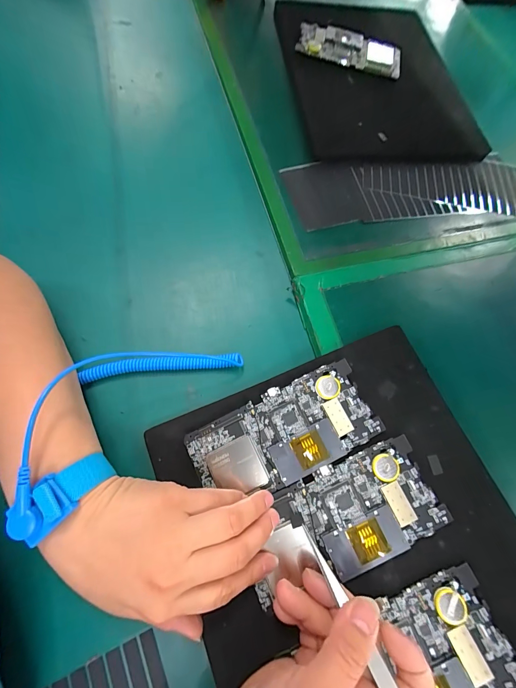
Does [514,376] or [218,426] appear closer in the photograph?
[218,426]

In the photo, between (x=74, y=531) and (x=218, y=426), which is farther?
(x=218, y=426)

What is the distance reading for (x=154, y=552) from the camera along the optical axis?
0.17m

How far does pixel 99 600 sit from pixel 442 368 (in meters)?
0.76

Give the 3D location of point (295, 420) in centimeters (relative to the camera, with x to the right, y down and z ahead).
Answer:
(3.2, 6.6, 25.4)

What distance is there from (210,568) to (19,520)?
0.11 metres

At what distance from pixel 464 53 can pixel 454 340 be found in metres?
0.65

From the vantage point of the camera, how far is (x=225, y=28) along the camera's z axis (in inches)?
15.91

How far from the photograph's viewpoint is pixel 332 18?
40.9cm

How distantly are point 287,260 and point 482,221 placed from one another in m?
0.25

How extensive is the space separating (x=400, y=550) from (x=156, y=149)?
61.1cm

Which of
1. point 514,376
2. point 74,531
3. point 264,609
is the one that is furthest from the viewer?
point 514,376

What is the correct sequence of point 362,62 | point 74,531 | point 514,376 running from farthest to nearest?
point 514,376 → point 362,62 → point 74,531

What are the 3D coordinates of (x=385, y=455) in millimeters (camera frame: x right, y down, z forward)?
(104, 91, 239)

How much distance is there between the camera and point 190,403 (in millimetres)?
277

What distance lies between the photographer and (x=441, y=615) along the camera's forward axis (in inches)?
8.16

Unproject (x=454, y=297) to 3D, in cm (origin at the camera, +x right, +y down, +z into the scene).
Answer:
(44.6, -10.4, 66.8)

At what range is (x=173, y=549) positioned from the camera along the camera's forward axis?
0.581 feet

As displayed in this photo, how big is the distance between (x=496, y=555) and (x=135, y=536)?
0.842 feet

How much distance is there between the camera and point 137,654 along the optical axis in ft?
0.70

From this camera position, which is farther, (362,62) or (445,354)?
(445,354)

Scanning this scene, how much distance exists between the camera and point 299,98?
1.392ft

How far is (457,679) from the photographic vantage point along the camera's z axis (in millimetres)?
194
